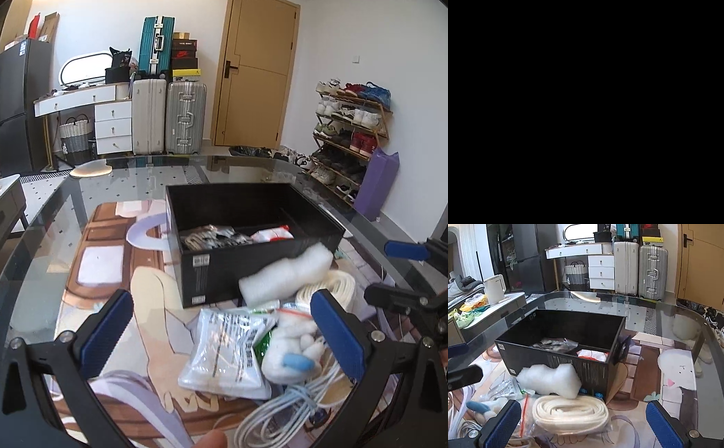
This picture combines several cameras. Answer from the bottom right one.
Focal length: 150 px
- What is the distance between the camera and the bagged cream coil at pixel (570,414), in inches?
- 5.4 inches
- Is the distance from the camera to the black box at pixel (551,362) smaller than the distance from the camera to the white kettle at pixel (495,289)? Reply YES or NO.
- YES
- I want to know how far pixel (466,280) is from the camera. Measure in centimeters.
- 145.2 centimeters
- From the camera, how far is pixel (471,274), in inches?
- 96.5 inches
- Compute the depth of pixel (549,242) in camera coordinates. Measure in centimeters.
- 206.5 centimeters
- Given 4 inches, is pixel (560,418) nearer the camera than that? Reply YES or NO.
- NO
